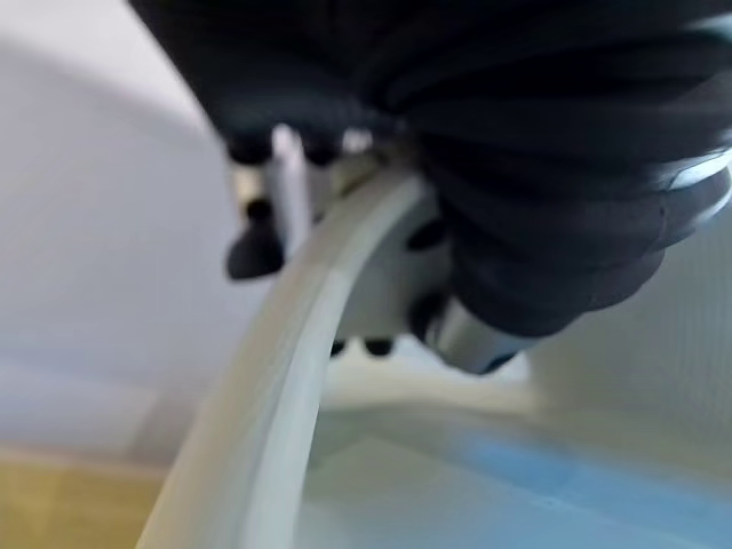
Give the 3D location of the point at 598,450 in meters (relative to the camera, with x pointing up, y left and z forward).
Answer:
(-0.081, -0.117, 0.187)

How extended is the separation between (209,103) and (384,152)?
44mm

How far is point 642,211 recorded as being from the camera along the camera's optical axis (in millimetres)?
64

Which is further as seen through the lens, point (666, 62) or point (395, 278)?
point (395, 278)

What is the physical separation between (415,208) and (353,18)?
0.129ft

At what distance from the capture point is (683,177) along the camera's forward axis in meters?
0.06

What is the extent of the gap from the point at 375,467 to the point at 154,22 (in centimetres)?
17.9

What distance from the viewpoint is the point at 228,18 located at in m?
0.07

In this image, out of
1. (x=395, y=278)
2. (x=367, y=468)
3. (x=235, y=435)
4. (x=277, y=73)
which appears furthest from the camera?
(x=367, y=468)

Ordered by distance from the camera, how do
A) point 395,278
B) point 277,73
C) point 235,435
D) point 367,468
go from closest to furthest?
point 235,435, point 277,73, point 395,278, point 367,468

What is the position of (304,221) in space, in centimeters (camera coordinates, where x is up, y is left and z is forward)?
(2.5, 2.3, 12.1)

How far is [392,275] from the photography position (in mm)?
103

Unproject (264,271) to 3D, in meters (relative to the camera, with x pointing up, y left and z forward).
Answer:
(0.008, 0.036, 0.118)

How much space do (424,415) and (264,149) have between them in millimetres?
165

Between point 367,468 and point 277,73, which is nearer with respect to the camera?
point 277,73

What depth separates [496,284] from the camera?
0.267 ft

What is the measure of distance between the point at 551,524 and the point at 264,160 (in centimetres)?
18.6

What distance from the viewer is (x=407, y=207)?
83 millimetres

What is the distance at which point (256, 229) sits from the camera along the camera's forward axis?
11.7cm

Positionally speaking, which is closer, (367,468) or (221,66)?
(221,66)

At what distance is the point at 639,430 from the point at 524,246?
0.17m

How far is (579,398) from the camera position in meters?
0.19

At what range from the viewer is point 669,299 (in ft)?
0.51
